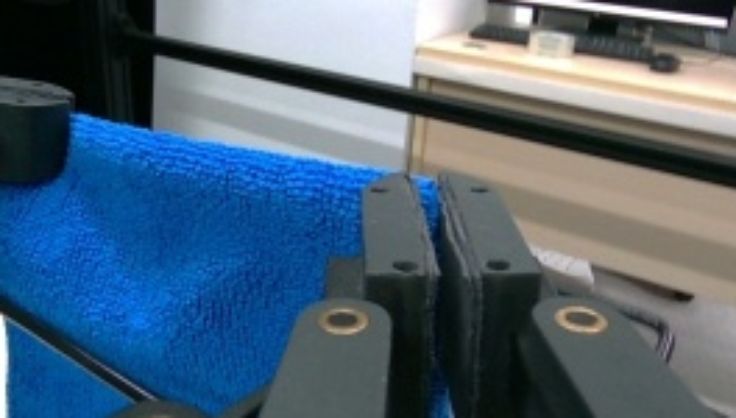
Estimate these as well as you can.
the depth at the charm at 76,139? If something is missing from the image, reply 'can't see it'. can't see it
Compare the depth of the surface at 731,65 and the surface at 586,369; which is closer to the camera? The surface at 586,369
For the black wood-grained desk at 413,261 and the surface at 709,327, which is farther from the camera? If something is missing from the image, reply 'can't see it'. can't see it
